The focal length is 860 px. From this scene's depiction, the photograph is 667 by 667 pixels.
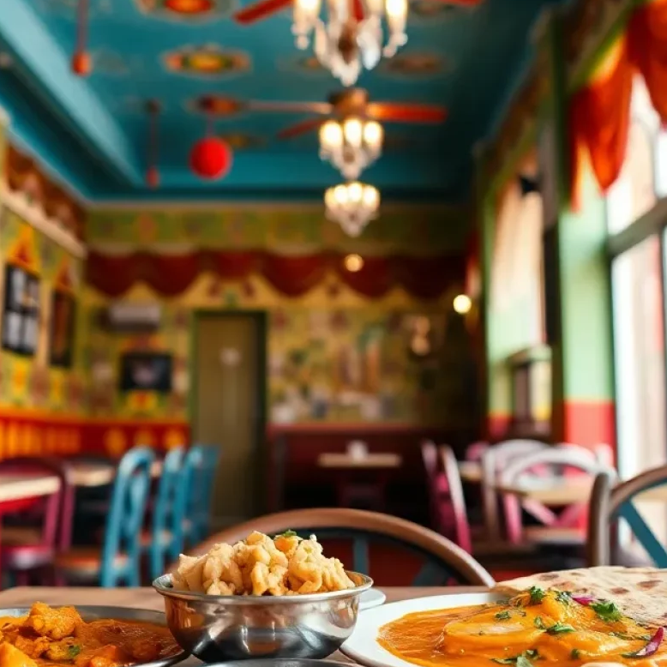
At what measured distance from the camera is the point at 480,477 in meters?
5.01

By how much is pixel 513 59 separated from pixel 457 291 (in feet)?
11.3

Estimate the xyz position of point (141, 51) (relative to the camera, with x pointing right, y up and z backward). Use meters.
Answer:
(-1.47, 2.16, -6.77)

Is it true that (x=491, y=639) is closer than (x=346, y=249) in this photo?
Yes

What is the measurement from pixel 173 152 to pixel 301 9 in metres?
5.24

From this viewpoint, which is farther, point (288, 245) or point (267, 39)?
point (288, 245)

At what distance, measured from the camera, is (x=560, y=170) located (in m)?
5.88

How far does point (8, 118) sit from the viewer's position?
723cm

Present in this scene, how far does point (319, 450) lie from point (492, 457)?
190 inches

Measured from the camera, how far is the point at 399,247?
32.8 ft

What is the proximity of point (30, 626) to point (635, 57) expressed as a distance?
176 inches

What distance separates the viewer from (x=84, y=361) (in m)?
9.79

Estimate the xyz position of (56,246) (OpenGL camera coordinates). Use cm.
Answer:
(-284, 89, -895)

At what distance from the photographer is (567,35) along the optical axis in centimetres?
586

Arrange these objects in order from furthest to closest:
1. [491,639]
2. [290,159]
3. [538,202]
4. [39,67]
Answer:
1. [290,159]
2. [538,202]
3. [39,67]
4. [491,639]

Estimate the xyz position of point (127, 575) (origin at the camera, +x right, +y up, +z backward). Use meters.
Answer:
(-0.94, -1.10, -3.89)

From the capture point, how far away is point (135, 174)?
906 cm

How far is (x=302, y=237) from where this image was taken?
9987 millimetres

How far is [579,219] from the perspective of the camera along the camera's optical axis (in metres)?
5.85

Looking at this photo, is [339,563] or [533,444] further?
[533,444]

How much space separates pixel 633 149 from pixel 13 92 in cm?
466

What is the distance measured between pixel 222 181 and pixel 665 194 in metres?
5.51

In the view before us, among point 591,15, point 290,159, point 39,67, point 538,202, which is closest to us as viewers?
point 591,15
